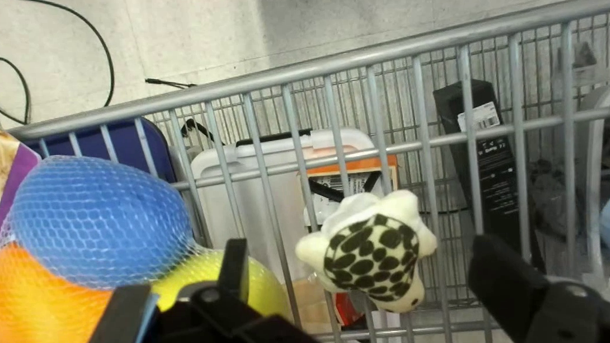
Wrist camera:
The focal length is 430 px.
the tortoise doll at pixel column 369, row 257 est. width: 62 millimetres
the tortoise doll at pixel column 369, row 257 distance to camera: 192 millimetres
